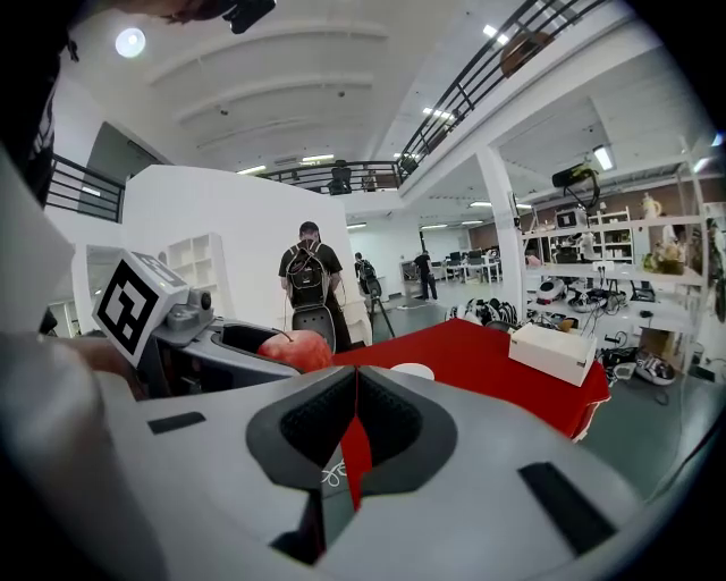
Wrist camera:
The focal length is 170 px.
Prompt: Find the difference in distance from the camera, the spot at (472, 192) versus the spot at (258, 220). Answer in a sentence.
Response: The spot at (472, 192) is 1.81 m farther back.

Prompt: what is distance of the spot at (253, 145) to the camera
Tell me briefly.
Response: Depth: 4.32 m.

Prompt: What depth would a depth sensor at the camera report for the spot at (295, 225)? Tell me briefly.
Response: About 2.09 m.

Prompt: From the camera, how far is the spot at (386, 304)? Tell me briefly.
Response: Somewhere near 4.49 m.

Prompt: Depth estimate for the spot at (402, 291), please. Tell me briefly.
Response: 5.08 m, roughly.

Prompt: Depth of the spot at (258, 266) from the viewer? Answer in a sentence.
Response: It's roughly 2.02 m from the lens.

Prompt: need distance the spot at (253, 145) to the spot at (402, 291)
Answer in a sentence.
Response: It comes to 7.04 m.

